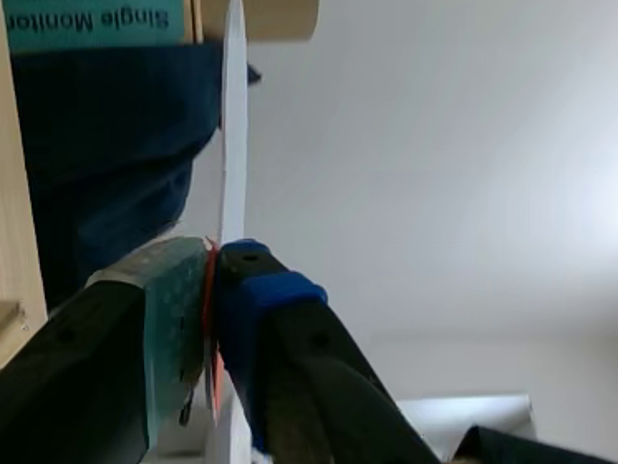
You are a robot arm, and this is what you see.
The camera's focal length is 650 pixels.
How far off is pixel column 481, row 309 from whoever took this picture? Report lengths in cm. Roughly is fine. 226 centimeters
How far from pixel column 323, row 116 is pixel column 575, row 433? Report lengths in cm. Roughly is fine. 173 centimeters
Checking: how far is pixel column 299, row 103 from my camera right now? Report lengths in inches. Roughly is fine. 52 inches
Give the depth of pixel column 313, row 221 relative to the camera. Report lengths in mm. 1745 millimeters
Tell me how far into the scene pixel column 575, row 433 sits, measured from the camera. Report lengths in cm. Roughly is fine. 243 centimeters
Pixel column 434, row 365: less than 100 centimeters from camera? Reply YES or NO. NO
